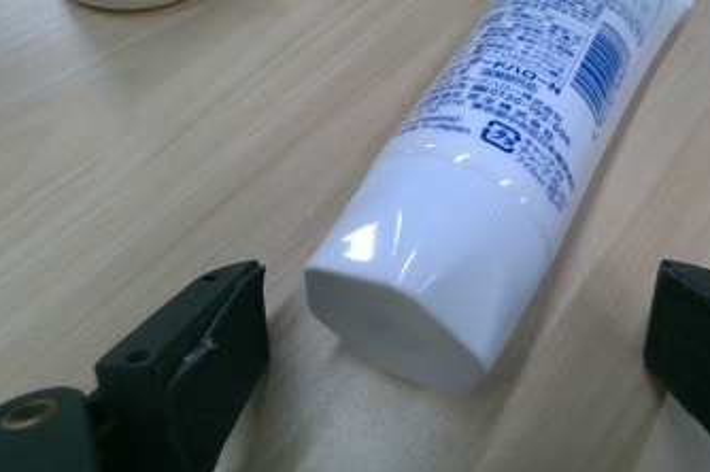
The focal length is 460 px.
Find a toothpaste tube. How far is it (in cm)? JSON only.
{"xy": [460, 264], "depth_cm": 6.8}
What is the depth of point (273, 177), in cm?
12.2
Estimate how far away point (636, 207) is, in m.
0.118
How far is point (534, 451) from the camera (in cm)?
9.0
